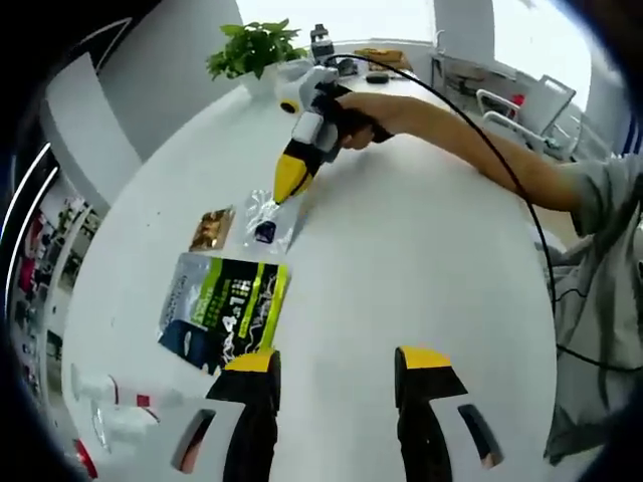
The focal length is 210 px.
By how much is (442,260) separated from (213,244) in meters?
0.254

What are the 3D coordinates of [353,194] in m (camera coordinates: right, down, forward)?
(0.024, -0.068, 0.236)

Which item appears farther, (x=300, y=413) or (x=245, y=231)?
(x=245, y=231)

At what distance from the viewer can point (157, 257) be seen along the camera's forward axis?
0.248 m

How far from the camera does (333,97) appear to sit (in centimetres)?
19.0

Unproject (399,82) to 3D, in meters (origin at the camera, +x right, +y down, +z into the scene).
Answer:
(0.217, -0.554, 0.498)

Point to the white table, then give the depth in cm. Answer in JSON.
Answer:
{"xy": [432, 261], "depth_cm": 17.8}

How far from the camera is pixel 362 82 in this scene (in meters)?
0.522

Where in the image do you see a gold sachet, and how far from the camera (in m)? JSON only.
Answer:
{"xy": [211, 230], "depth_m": 0.248}

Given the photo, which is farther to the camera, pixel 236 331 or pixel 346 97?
pixel 346 97

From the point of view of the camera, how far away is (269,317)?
0.172 metres

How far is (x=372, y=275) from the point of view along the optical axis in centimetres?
18.1

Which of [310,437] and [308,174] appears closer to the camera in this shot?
[310,437]

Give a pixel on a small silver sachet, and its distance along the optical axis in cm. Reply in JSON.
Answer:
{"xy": [265, 219], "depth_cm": 23.2}

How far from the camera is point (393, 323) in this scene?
15.6cm

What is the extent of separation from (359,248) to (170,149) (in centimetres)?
84.7

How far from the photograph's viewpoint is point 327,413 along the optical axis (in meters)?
0.127

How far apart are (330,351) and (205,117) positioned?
1031mm

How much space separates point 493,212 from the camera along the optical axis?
193 mm

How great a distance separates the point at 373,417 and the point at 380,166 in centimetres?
27.3

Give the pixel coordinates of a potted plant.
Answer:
(251, 45)
